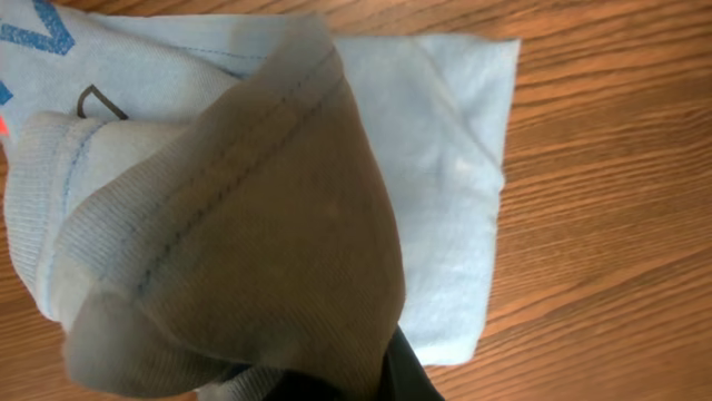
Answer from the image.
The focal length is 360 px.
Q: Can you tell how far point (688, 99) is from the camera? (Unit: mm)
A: approximately 198 mm
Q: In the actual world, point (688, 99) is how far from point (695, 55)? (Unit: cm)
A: approximately 2.3 cm
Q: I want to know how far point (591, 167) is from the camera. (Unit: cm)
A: approximately 20.7 cm
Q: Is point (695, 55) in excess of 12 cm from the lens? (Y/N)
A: Y
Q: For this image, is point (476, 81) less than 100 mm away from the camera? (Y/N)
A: N
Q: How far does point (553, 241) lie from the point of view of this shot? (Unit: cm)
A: approximately 22.1 cm
